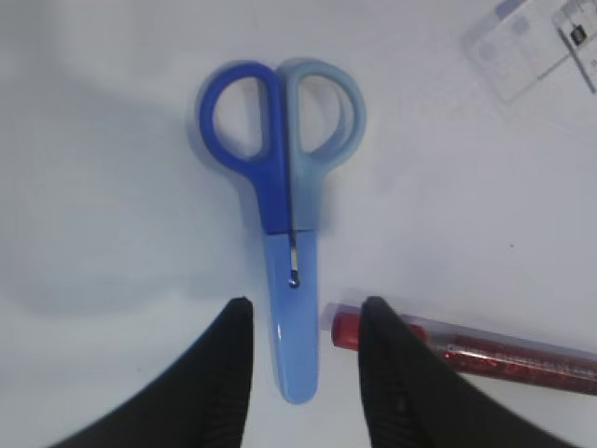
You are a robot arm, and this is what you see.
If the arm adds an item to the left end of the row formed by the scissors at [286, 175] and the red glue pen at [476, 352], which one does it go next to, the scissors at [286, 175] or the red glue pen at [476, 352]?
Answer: The scissors.
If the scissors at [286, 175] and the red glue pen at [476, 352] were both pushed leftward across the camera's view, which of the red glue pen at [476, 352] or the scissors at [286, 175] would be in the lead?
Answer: The scissors.
